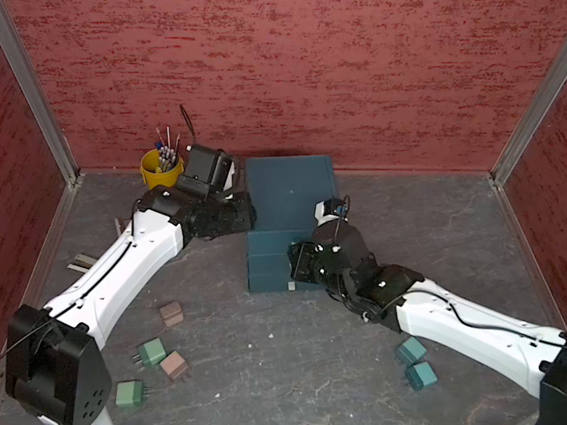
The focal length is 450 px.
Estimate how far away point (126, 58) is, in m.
1.005
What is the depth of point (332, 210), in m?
0.741
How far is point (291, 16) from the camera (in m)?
0.922
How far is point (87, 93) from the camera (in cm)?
107.9
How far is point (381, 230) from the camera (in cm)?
111.9
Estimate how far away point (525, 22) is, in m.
0.944
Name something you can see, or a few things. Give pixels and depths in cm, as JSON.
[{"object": "pens in bucket", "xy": [167, 152], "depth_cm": 103.4}]
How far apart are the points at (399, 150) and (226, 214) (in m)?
0.675
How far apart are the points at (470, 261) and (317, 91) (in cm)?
54.0
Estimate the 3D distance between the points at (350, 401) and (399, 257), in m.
0.357
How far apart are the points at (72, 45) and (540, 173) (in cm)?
113.7
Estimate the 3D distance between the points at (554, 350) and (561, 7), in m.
0.785
